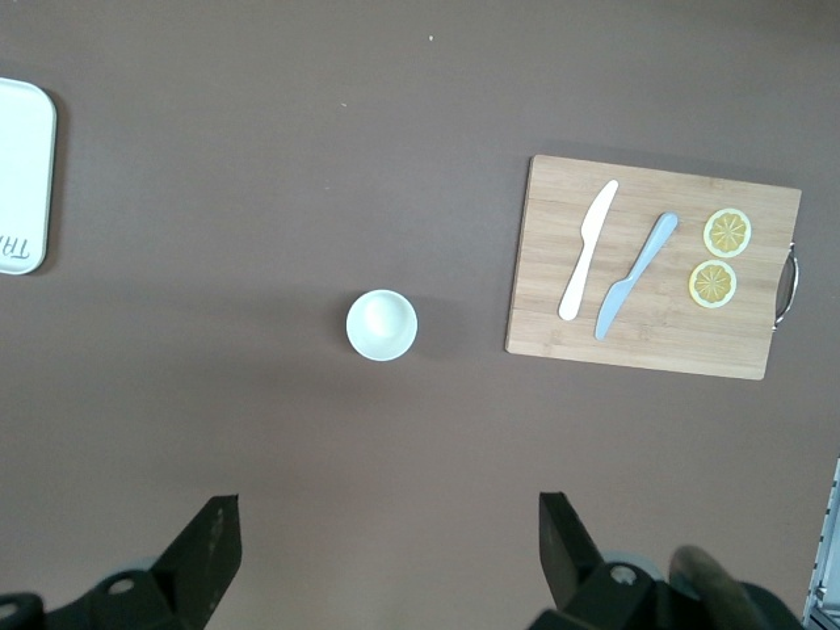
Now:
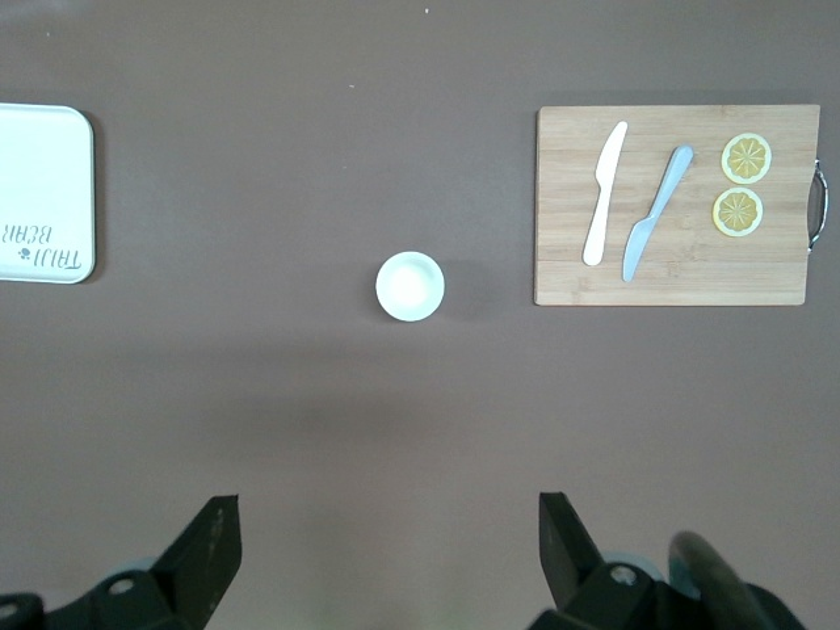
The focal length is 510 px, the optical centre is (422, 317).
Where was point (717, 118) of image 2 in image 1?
[705, 189]
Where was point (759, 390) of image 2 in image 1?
[710, 457]
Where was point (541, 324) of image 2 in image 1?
[509, 372]
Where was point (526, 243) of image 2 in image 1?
[504, 289]
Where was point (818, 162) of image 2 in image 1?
[793, 244]
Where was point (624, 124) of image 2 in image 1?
[614, 183]
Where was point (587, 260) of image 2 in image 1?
[562, 314]
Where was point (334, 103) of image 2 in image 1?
[323, 120]
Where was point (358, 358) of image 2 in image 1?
[320, 386]
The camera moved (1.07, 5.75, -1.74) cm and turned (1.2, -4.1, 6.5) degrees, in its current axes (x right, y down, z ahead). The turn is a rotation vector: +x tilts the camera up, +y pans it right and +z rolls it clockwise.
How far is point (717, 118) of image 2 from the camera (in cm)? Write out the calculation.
In image 1: (705, 189)
Lens distortion: small
Corrected for the turn = (705, 189) rotated by (-1.2, 4.1, -6.5) degrees = (736, 161)
Disparity in y = 161 − 118 = 43 px
Pixels from centre = 161 − 317 = -156 px
Depth = (focal length × move down − pixels from centre × move ahead) / disparity = (510 × 5.75 − (-156) × (-1.74)) / 43 = (2932.5 − 271.44) / 43 = 2661.06 / 43 = 61.9 cm
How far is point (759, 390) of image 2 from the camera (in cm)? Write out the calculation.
In image 1: (710, 457)
Lens distortion: small
Corrected for the turn = (710, 457) rotated by (-1.2, 4.1, -6.5) degrees = (778, 438)
Disparity in y = 438 − 390 = 48 px
Pixels from centre = 438 − 317 = 121 px
Depth = (focal length × move down − pixels from centre × move ahead) / disparity = (510 × 5.75 − 121 × (-1.74)) / 48 = (2932.5 − (-210.54)) / 48 = 3143.04 / 48 = 65.5 cm
